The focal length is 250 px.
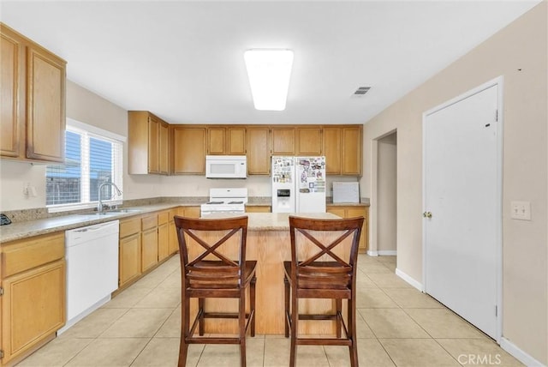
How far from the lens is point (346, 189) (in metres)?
4.84

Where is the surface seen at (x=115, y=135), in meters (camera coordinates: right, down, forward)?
(-2.26, -0.68, 3.54)

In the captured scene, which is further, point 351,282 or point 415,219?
point 415,219

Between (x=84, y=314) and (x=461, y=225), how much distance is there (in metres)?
3.58

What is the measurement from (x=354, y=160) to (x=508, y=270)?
314 centimetres

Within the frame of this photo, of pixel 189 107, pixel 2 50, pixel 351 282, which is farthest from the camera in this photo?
pixel 189 107

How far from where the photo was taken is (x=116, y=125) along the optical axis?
3633 mm

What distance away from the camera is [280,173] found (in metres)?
4.40

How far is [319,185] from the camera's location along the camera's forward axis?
14.3ft

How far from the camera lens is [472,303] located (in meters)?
2.15

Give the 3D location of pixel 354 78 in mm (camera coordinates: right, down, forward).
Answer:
(866, -1135, 2686)

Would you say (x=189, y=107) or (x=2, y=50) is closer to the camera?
(x=2, y=50)

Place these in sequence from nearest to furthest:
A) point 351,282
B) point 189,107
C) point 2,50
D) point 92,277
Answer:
point 351,282
point 2,50
point 92,277
point 189,107

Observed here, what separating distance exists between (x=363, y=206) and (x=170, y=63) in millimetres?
3644

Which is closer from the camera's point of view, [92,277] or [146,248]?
[92,277]

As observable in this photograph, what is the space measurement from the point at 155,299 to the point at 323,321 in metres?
1.83

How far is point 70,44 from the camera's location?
204 centimetres

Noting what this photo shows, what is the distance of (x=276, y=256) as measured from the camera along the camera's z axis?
6.70 feet

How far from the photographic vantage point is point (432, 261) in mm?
2646

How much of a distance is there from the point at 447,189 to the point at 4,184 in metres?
3.98

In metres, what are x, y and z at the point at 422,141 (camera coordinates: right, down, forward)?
(1.70, -0.48, 2.84)

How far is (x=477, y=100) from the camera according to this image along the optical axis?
6.89 ft

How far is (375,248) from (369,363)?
291 cm
